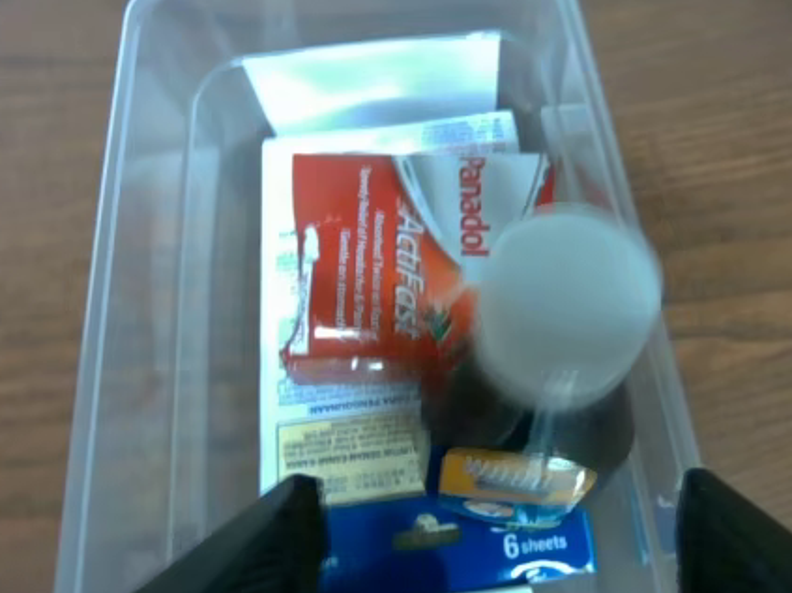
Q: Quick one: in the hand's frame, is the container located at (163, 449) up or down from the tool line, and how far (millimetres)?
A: Down 33 millimetres.
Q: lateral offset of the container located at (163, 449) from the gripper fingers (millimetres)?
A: Left 82 millimetres.
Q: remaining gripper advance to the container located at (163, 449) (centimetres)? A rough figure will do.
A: 5 centimetres.
